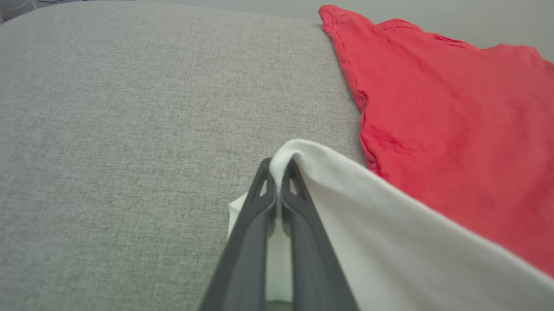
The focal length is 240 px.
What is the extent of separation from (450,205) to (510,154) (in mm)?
84

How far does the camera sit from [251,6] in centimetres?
52.8

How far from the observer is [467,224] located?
0.444ft

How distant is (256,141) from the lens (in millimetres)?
157

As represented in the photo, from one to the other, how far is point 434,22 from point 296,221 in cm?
66.5

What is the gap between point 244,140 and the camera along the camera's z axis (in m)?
0.156

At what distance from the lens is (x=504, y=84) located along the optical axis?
9.77 inches

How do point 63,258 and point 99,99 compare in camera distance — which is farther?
point 99,99

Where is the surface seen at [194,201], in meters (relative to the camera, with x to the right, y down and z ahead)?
(-0.044, 0.025, 0.128)

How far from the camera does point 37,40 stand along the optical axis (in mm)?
215

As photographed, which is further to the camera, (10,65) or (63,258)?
(10,65)

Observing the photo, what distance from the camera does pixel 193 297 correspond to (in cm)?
10.4

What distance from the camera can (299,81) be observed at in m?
0.203

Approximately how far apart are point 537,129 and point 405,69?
0.121 m

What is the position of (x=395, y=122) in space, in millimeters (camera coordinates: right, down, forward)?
(87, -24, 177)

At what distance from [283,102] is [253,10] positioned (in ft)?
1.510

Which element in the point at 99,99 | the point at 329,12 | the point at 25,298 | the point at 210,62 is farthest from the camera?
the point at 329,12

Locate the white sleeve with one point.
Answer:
(397,236)
